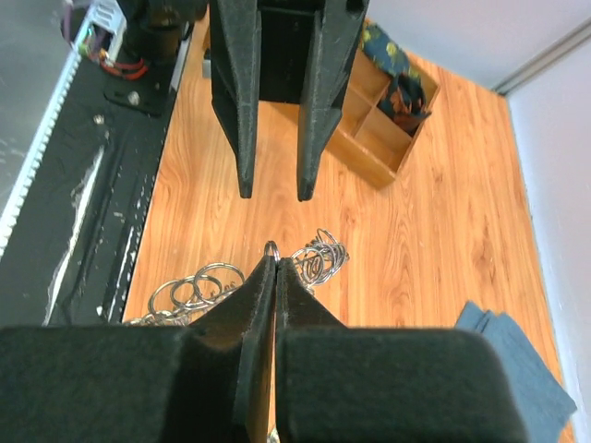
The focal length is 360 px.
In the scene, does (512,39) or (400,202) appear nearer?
(400,202)

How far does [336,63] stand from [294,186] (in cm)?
36.2

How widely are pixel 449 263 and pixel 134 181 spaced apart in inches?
19.26

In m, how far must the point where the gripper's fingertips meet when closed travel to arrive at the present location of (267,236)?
0.320

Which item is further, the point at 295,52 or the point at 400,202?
the point at 400,202

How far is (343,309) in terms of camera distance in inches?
18.83

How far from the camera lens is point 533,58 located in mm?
802

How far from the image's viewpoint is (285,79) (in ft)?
0.639

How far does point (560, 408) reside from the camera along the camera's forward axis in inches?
21.35

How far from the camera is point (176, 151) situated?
45.4 cm

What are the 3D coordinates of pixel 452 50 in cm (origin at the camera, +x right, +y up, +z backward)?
(35.9, 37.8, -79.7)

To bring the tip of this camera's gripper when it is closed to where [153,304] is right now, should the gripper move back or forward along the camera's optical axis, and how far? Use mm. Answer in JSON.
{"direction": "forward", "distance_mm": 235}

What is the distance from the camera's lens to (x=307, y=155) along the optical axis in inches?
5.94

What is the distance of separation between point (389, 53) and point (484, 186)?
32.0cm

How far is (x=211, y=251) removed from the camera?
430 mm

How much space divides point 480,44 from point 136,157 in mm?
761

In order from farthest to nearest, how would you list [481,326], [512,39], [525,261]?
1. [512,39]
2. [525,261]
3. [481,326]

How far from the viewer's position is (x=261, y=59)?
0.608ft

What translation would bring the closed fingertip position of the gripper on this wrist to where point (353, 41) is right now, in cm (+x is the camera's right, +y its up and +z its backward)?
(3.2, 9.4, -0.2)

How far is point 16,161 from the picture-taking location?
0.372 meters

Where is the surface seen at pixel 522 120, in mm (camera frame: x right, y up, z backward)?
(530, 228, -821)

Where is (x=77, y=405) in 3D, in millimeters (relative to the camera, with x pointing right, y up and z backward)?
(-18, -15, -29)

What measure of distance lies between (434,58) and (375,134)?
368 millimetres

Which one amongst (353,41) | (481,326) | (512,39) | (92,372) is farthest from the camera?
(512,39)

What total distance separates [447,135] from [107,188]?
23.95 inches

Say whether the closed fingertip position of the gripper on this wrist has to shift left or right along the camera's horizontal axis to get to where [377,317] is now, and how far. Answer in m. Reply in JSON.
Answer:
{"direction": "right", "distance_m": 0.123}

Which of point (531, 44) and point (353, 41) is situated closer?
point (353, 41)
